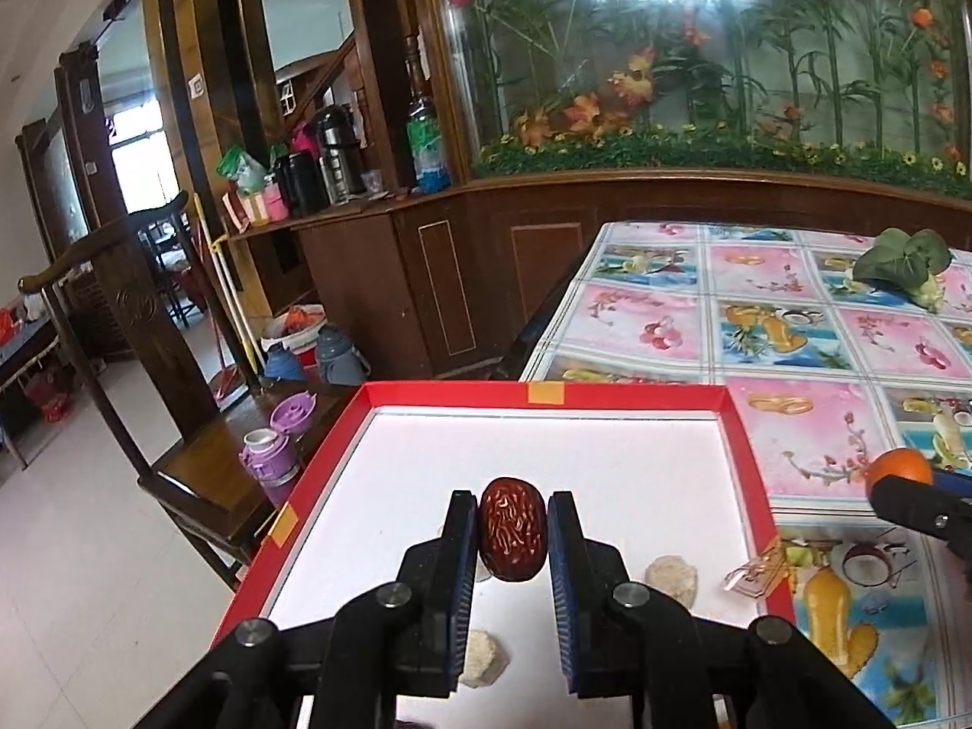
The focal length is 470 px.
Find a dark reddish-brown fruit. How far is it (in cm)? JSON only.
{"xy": [510, 505], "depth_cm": 11.7}
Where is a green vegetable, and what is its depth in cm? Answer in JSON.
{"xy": [905, 260], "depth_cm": 40.2}
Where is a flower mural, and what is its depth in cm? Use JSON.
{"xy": [654, 2], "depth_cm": 97.3}
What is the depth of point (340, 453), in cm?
30.3
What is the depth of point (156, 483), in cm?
76.6
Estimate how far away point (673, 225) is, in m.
0.651
